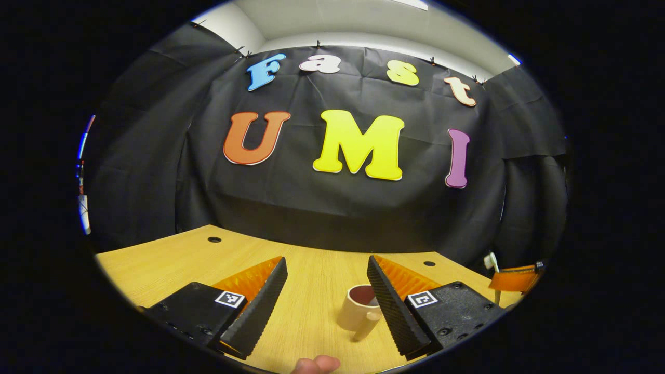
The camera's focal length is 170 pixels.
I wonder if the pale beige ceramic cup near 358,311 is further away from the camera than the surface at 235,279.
Yep.
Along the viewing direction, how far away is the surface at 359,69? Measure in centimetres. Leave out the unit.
60
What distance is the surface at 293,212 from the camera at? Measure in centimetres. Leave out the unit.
58
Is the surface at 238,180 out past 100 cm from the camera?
Nope.
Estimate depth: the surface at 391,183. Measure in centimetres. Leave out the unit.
60
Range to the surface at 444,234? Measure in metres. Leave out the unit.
0.60
